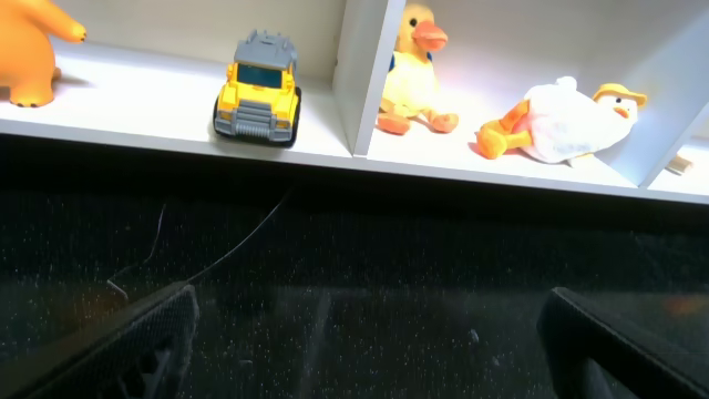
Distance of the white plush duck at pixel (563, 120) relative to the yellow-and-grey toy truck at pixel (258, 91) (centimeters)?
28.2 centimeters.
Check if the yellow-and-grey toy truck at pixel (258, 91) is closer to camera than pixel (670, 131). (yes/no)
Yes.
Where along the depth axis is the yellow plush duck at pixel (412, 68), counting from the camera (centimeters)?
35.6 centimeters.
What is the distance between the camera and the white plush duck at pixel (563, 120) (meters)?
0.340 meters.
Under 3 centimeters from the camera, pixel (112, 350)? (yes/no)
No.
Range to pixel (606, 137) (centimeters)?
35.9 centimeters.
